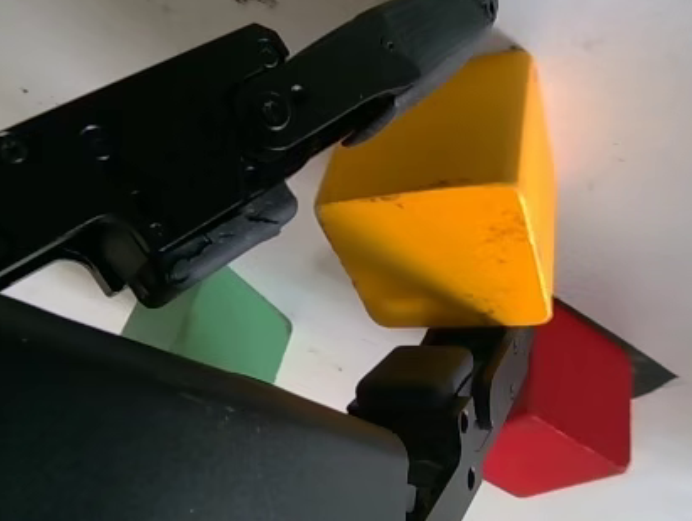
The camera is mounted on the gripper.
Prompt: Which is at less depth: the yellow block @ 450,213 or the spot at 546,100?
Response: yellow block @ 450,213

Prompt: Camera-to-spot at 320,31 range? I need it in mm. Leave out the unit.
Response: 170

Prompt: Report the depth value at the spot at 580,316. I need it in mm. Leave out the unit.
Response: 230

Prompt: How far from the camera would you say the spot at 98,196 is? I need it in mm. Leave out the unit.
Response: 78

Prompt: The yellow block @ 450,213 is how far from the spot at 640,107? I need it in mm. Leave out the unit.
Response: 64

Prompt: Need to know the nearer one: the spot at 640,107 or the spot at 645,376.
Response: spot at 640,107

